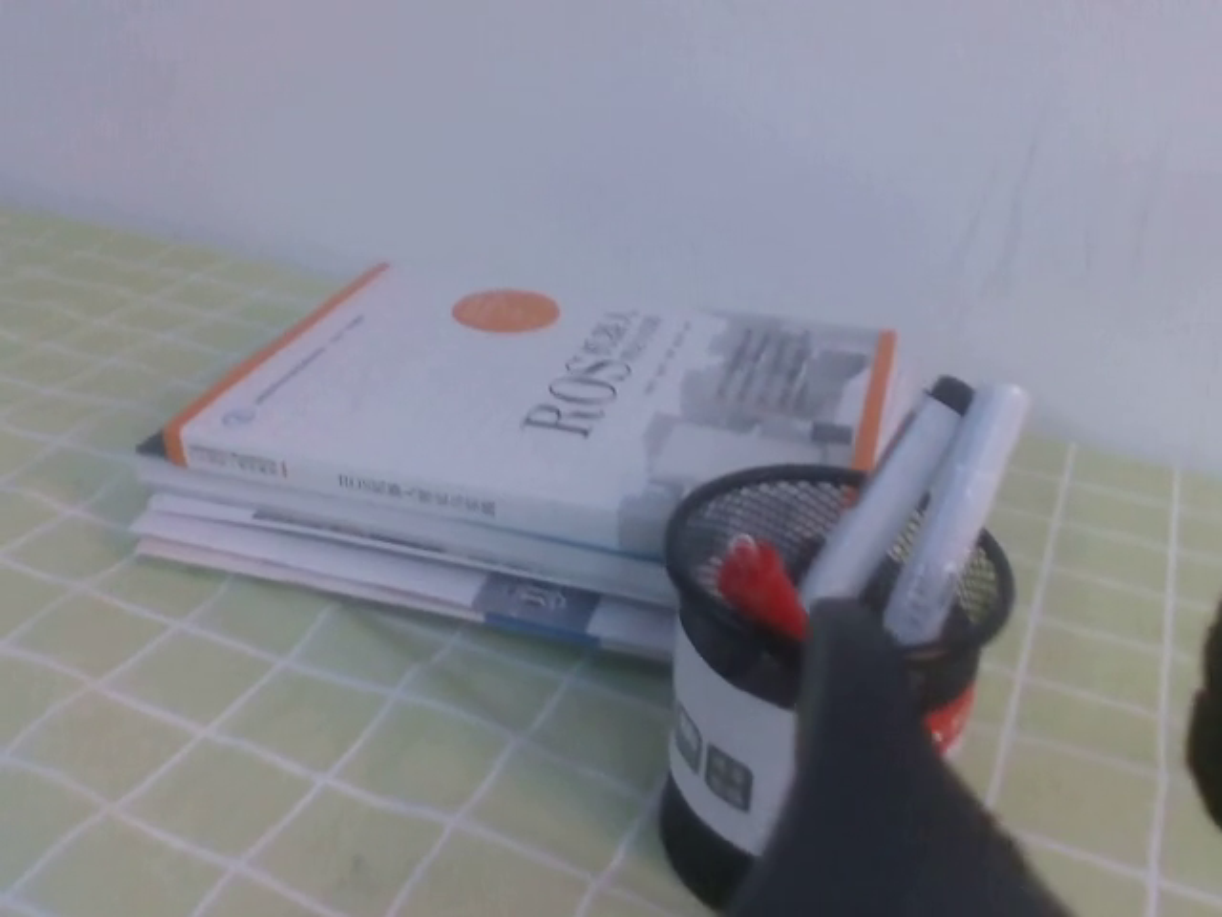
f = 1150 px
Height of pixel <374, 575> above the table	0.7 inches
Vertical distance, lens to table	10.4 inches
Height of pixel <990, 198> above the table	4.3 inches
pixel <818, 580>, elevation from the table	3.3 inches
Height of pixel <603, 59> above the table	6.1 inches
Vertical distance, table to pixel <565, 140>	4.3 inches
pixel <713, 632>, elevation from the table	3.5 inches
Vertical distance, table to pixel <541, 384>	2.4 inches
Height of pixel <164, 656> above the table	0.0 inches
